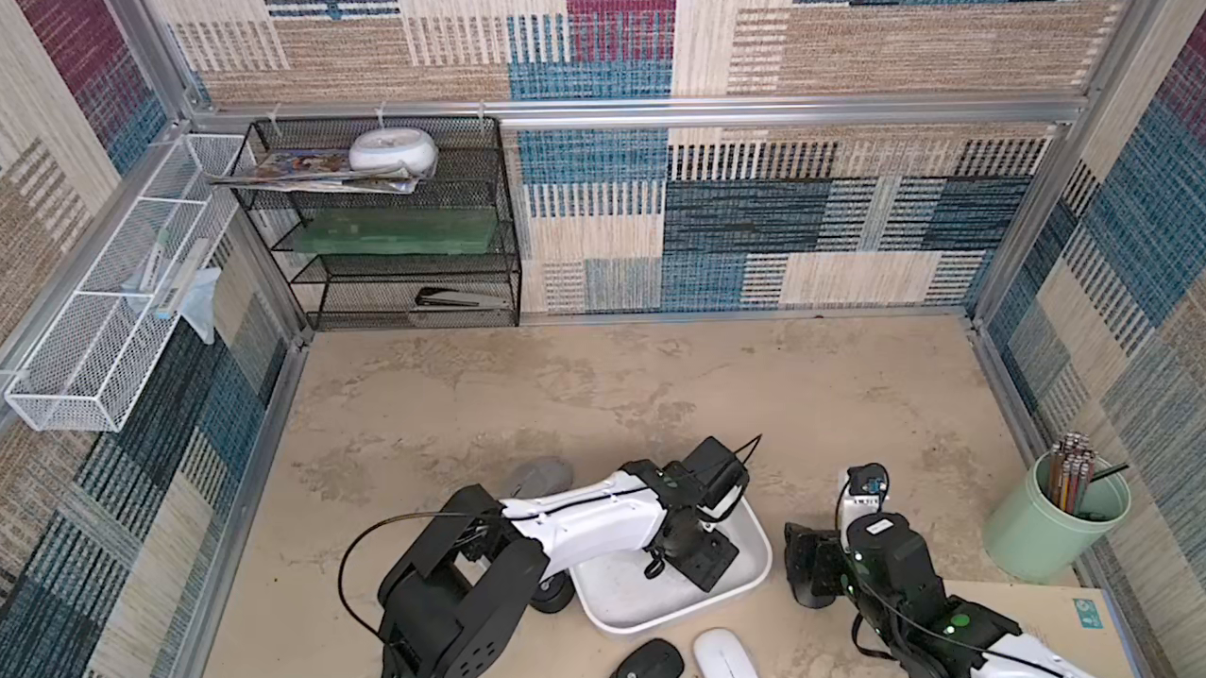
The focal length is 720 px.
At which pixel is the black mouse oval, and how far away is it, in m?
(642, 675), 0.835 m
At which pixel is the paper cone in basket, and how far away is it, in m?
(196, 289), 0.801 m
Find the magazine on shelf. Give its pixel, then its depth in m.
(316, 167), 0.936 m
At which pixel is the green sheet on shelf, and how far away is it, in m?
(320, 231), 1.013 m
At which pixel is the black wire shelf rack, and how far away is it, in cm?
(389, 215), 109.3 cm
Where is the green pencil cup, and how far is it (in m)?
(1047, 527), 0.830 m
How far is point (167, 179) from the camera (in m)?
0.877
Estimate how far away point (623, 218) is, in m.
1.125
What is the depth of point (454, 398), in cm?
112.7
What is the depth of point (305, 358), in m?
1.195
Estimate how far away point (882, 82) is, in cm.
95.1
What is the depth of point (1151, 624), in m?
0.899
